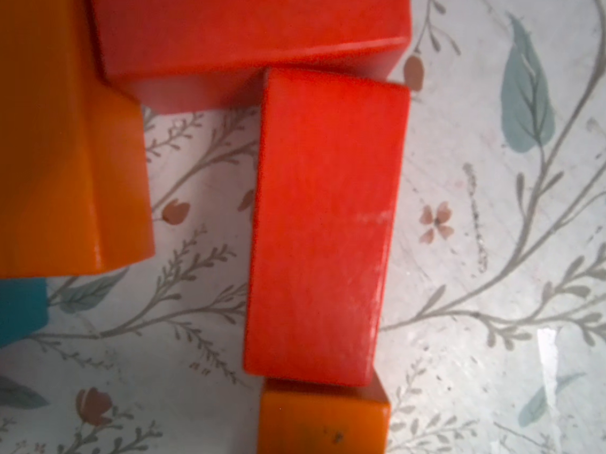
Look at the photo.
Operator: Can you tell whether the bright red brick at (335, 120) is broader than 5.2 cm?
Robot: no
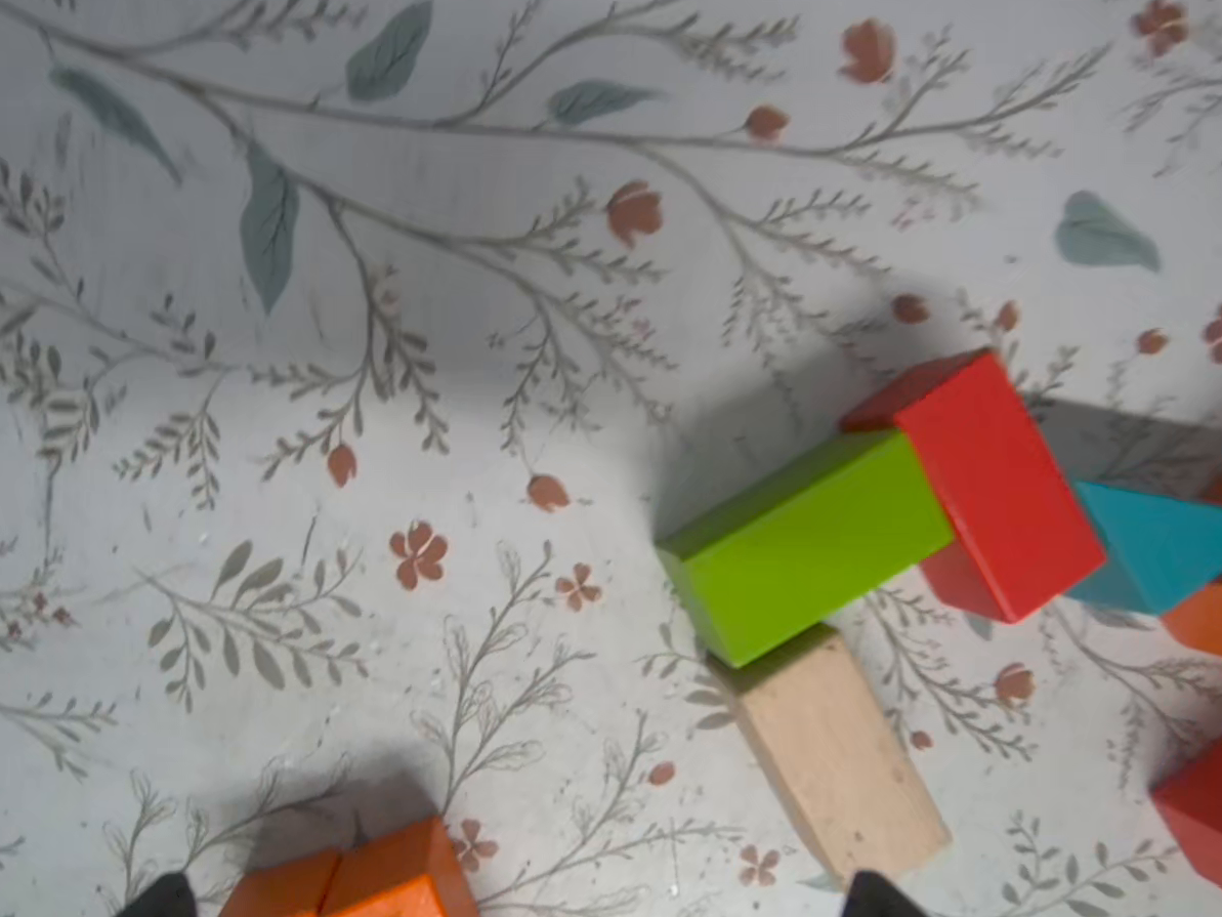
Operator: Can you tell whether the plain tan block is broader than 7 cm?
Robot: no
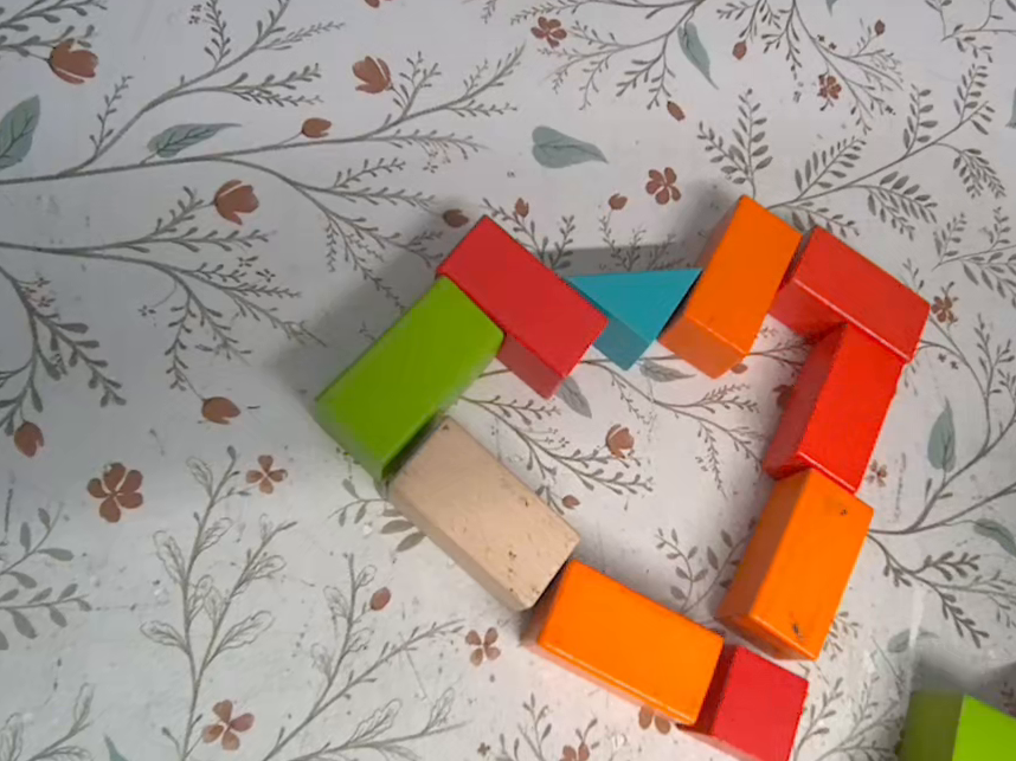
Operator: Can you tell whether the orange brick at (791, 578) is broader than 2 cm?
Robot: yes
